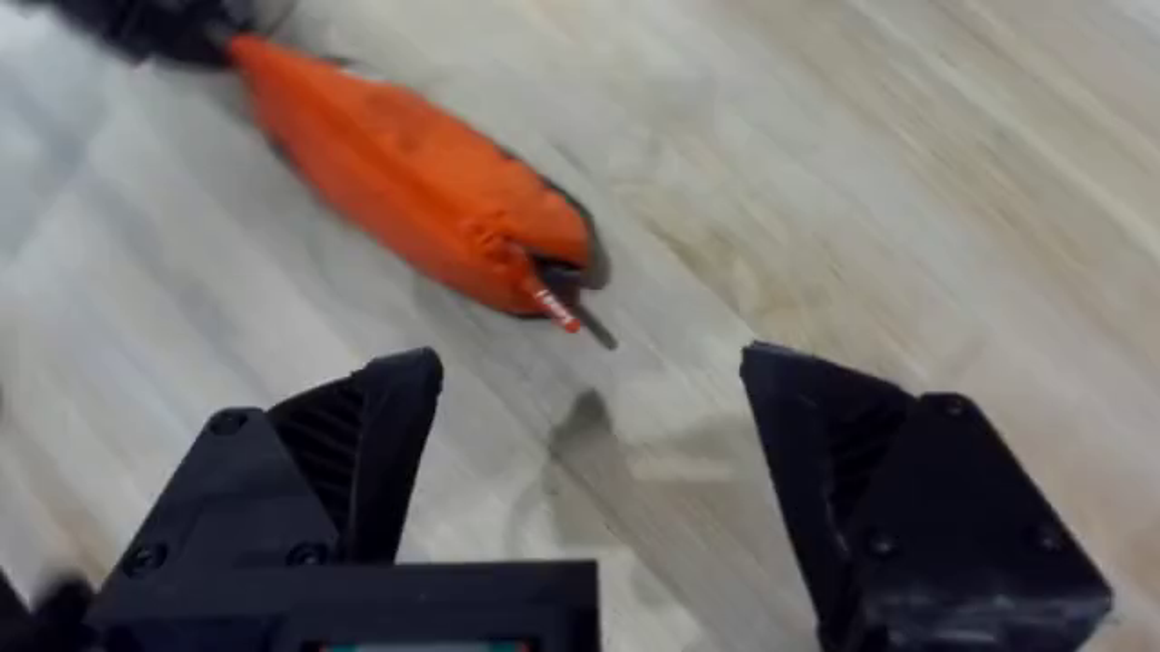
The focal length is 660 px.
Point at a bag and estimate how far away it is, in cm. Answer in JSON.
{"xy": [408, 172], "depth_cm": 32.6}
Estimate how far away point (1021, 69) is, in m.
0.378
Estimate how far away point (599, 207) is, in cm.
40.2
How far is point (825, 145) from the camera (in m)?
0.388
